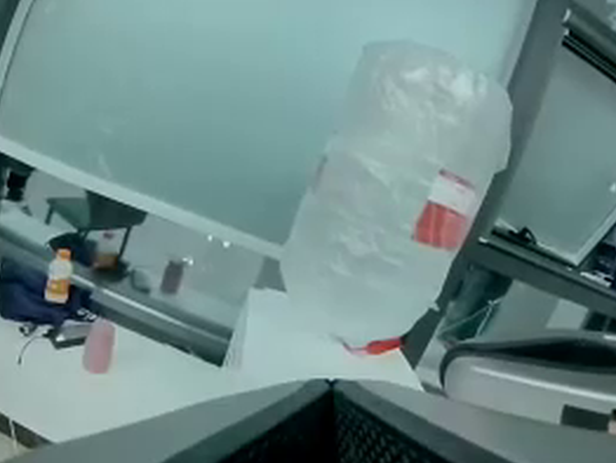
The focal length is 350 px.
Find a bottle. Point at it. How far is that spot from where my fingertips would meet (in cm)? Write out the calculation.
Where the fingertips would meet: pixel (362, 367), depth ~ 11.0 cm
Bottle: pixel (414, 156), depth ~ 43.8 cm
Forward = object depth - fingertip depth = 43.8 - 11.0 = 32.8 cm
Right of the fingertips ~ 8.9 cm
Down from the fingertips ~ -11.4 cm
Straight-line distance = sqrt(forward**2 + right**2 + down**2) = sqrt(32.8**2 + 8.9**2 + (-11.4)**2) = 35.8 cm
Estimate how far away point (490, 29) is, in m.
1.062
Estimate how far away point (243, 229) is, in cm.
108.5
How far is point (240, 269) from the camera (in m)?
1.198
